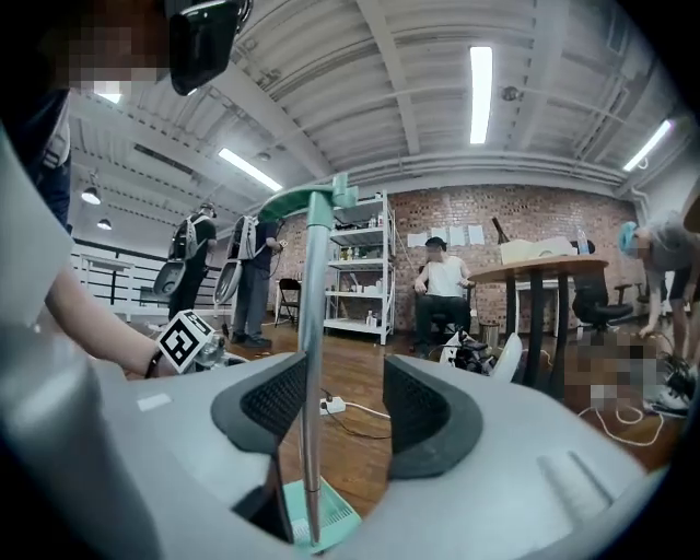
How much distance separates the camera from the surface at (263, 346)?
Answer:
1.426 m
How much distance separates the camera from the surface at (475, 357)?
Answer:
0.612 m
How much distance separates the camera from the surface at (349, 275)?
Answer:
2.663 m
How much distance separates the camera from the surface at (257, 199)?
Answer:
3.301 m
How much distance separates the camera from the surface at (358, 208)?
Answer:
2.180 m
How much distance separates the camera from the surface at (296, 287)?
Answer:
2.319 m
